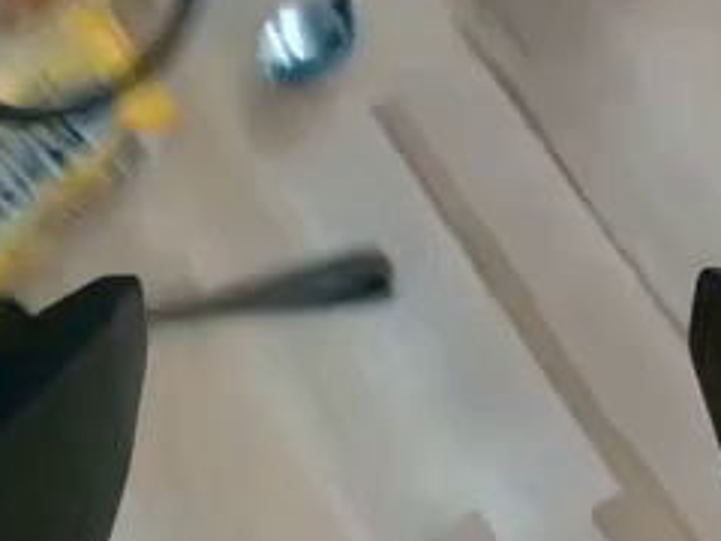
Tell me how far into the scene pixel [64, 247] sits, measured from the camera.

0.376 meters

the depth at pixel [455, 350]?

0.343 meters

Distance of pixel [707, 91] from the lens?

0.330 meters

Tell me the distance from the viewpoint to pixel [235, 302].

0.360 meters

